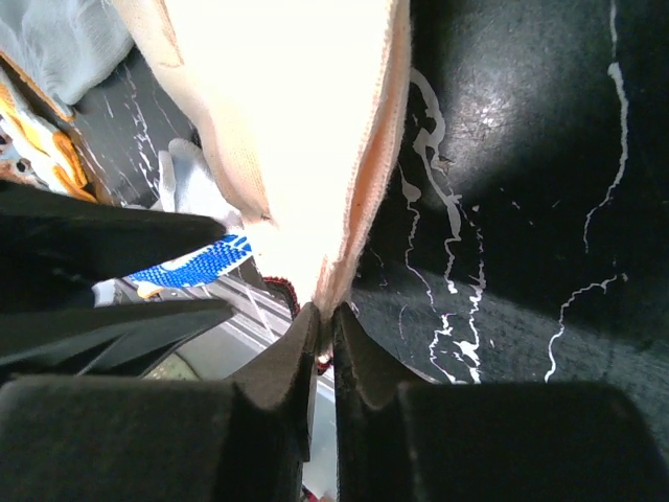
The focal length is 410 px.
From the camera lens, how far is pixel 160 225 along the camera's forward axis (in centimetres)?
15.9

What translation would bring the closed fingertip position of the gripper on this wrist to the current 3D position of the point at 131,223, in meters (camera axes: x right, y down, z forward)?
(-0.075, -0.032, 0.006)

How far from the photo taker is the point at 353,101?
0.332ft

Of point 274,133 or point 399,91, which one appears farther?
point 274,133

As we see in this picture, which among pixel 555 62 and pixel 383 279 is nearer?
pixel 555 62

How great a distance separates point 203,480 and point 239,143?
5.15 inches

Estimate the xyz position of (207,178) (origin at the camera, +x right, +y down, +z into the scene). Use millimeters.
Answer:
(-64, -39, 205)

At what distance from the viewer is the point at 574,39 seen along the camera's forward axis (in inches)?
2.99

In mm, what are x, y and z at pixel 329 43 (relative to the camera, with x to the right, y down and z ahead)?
(-1, -51, 97)

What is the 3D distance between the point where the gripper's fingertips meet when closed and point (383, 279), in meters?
0.03

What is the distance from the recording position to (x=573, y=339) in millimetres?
120

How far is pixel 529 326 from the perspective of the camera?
129 millimetres

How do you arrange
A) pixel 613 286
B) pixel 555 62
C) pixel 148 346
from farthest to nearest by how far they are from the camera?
1. pixel 148 346
2. pixel 613 286
3. pixel 555 62

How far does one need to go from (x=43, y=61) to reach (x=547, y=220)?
30.4 centimetres

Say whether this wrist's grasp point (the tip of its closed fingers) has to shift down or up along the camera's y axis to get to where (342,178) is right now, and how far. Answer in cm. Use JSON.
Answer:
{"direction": "up", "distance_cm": 4.1}

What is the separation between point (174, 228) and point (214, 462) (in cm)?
14.6

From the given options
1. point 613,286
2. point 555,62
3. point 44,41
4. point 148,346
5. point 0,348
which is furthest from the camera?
point 44,41

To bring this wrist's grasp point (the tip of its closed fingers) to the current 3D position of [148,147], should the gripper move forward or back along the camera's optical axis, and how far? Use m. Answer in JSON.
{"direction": "forward", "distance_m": 0.107}

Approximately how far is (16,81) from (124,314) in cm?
36.4

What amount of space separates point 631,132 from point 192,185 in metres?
0.19

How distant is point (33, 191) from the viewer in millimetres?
149

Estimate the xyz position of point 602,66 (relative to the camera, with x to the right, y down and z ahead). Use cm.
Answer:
(5.0, -3.5, 7.6)

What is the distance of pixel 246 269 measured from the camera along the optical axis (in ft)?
0.89

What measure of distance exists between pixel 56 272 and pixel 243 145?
10.6cm

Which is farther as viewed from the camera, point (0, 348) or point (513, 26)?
point (0, 348)

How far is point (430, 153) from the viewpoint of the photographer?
0.375ft

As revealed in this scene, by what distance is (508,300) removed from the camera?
0.13 metres
